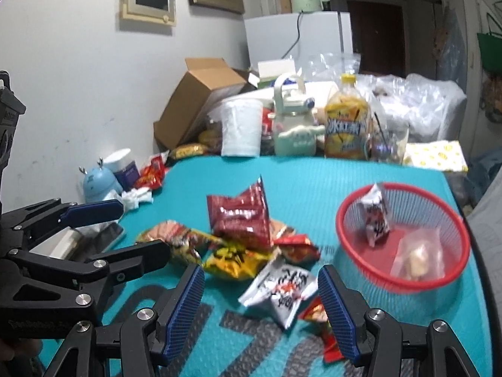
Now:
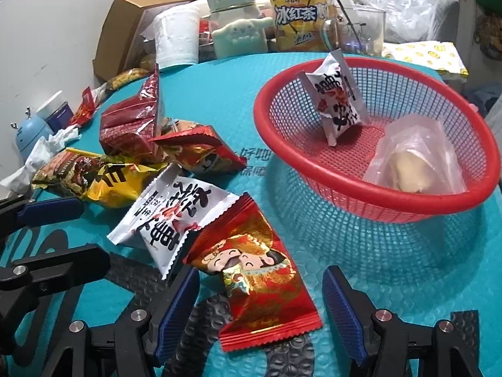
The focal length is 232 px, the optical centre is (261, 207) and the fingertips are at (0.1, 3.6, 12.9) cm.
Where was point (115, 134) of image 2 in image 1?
[235, 227]
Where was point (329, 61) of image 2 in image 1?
[375, 190]
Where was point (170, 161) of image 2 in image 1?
[276, 252]
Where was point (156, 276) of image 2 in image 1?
[271, 325]
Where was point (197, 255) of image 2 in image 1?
[307, 313]
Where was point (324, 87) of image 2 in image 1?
[371, 210]
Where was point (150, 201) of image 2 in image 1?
[265, 278]
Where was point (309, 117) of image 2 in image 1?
[359, 226]
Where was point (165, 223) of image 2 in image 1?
[287, 295]
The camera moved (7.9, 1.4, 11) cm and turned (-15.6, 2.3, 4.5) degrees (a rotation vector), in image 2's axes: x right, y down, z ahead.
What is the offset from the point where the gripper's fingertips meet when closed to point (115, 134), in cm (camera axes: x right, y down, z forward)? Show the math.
Same point in image 1: (235, 227)
Lens distortion: too large to triangulate
Depth by eye ~ 15.9 cm
Right of the camera ~ -12.2 cm
Down from the camera ~ -6.2 cm
Offset = (right, down, depth) - fingertips = (-12.2, -6.2, 15.9) - (0.1, 3.6, 12.9) = (-12.3, -9.8, 3.0) cm
If I closed now, would that point be between the fingertips? no
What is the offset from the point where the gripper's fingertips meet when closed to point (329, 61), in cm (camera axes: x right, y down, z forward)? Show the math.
Same point in image 1: (375, 190)
Lens distortion: too large to triangulate
Depth by eye ~ 16.4 cm
Right of the camera ~ 5.9 cm
Down from the camera ~ -12.6 cm
Offset = (right, down, depth) - fingertips = (5.9, -12.6, 16.4) - (0.1, 3.6, 12.9) = (5.8, -16.2, 3.5) cm
If I closed now, would that point be between the fingertips? no
